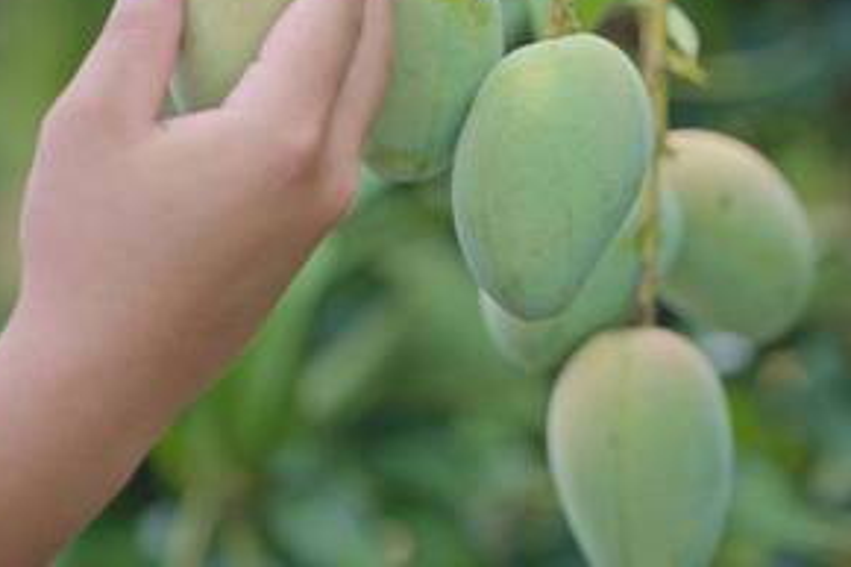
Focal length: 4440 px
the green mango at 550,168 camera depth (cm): 158
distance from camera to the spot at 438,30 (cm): 157
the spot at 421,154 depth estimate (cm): 159
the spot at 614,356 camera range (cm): 179
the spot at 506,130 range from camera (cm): 157
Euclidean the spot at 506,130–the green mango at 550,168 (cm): 2
